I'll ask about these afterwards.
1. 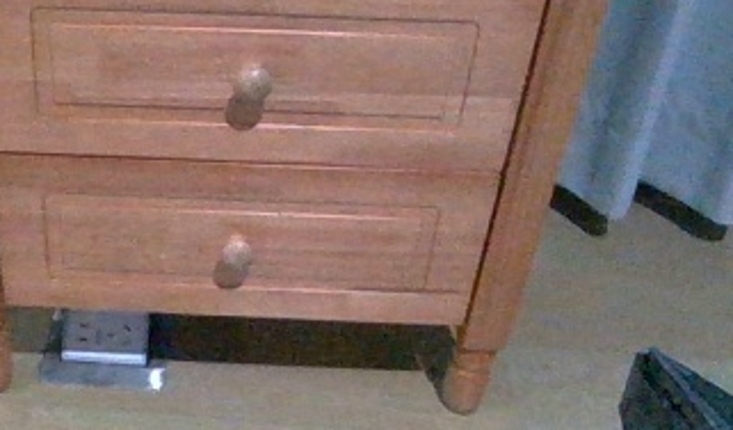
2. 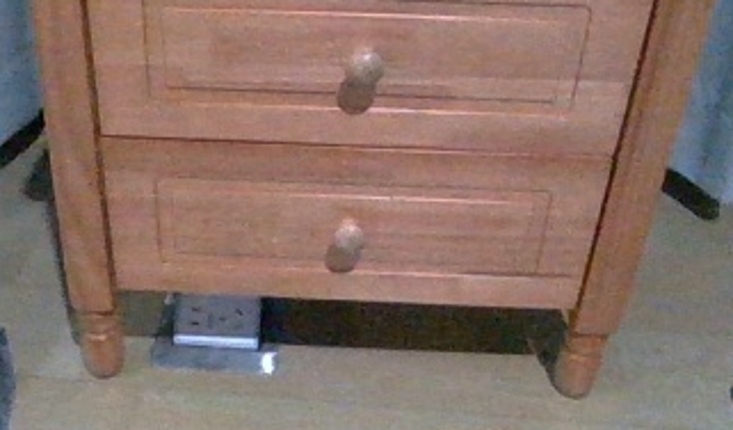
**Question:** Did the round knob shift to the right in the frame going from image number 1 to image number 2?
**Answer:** yes

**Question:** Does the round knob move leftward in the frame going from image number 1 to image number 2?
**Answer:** no

